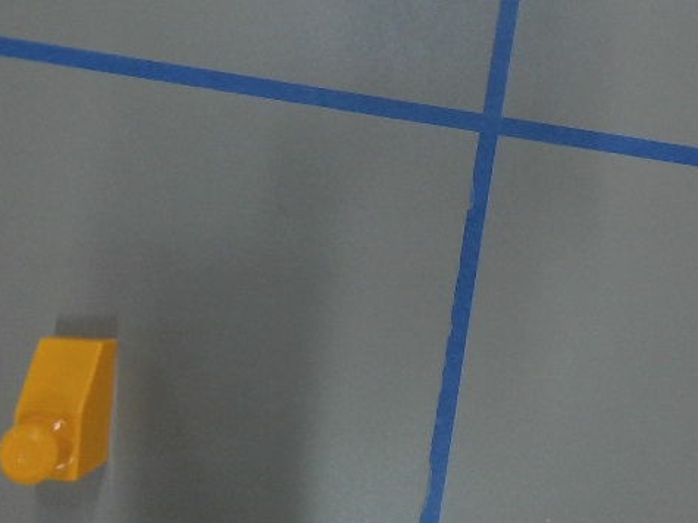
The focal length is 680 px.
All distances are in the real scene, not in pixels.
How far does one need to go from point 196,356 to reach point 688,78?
0.973ft

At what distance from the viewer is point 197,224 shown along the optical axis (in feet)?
1.172

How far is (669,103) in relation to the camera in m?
0.349

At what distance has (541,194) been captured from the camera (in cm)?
35.1

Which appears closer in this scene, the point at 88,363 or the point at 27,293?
the point at 88,363

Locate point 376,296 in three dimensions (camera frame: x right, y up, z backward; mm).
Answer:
(15, -18, -353)

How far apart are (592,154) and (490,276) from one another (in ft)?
0.277

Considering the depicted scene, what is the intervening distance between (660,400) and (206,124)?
0.277 metres

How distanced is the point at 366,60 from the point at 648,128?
0.153 metres

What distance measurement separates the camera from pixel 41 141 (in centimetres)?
36.1

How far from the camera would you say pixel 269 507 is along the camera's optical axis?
0.352 m

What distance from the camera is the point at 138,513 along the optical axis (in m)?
0.354

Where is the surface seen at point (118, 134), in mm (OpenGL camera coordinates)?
(-119, 66, -360)

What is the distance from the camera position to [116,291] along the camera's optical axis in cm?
35.8

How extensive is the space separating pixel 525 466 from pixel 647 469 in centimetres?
6.4

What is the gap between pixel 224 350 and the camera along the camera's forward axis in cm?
35.5

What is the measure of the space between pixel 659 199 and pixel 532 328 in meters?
0.096

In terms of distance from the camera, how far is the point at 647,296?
34.8 centimetres

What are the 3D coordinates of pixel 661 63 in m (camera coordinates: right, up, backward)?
(0.166, 0.105, -0.350)

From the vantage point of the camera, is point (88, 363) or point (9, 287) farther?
point (9, 287)
